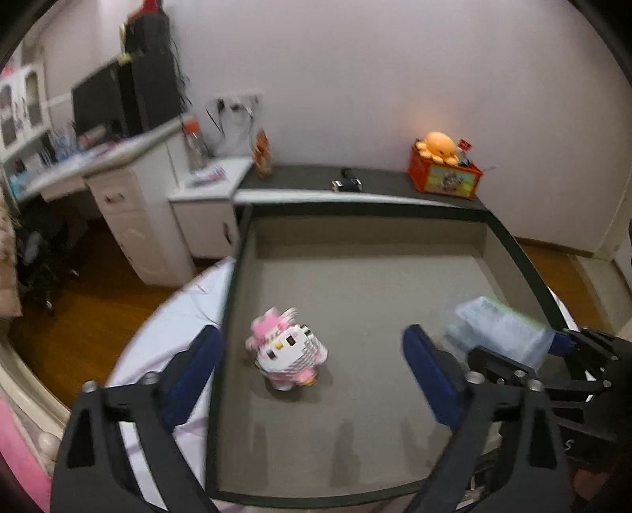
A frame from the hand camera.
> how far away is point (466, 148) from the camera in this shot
97.5 cm, roughly.
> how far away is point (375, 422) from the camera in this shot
13.7 cm, roughly.
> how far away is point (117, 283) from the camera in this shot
112.4 cm, roughly.
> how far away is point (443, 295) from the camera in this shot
21.5 cm, roughly.
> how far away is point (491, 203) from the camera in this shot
120.8 cm, roughly.
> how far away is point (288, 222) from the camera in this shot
23.7 cm, roughly.
